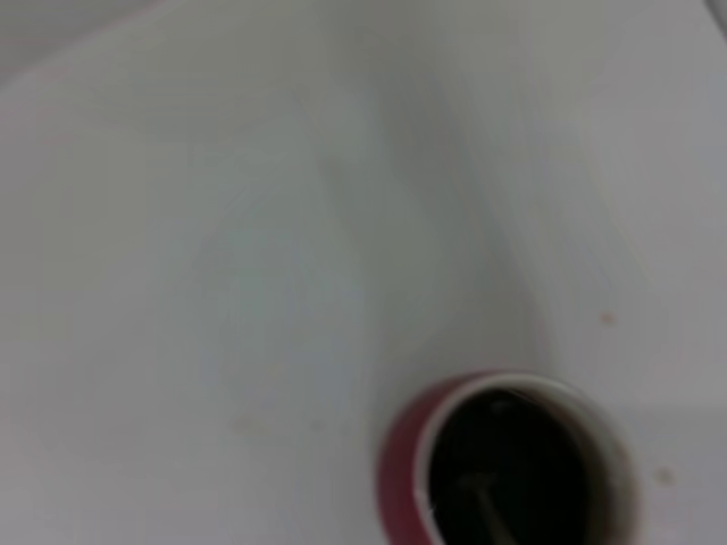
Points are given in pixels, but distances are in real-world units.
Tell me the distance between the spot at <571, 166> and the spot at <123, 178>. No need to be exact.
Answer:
Just about 228 millimetres.
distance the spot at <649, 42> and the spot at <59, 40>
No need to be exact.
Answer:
Estimated: 317 millimetres.
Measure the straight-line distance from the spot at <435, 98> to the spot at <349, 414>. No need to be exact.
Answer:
~173 millimetres
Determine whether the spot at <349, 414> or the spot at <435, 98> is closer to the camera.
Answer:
I'd say the spot at <349, 414>.
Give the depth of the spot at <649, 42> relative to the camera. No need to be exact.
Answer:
I'd estimate 392 millimetres.
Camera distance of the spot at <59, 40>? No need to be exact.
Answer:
The depth is 351 millimetres.
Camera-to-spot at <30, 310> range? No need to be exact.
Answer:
About 312 millimetres from the camera.
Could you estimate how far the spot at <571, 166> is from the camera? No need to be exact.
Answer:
Close to 365 millimetres.
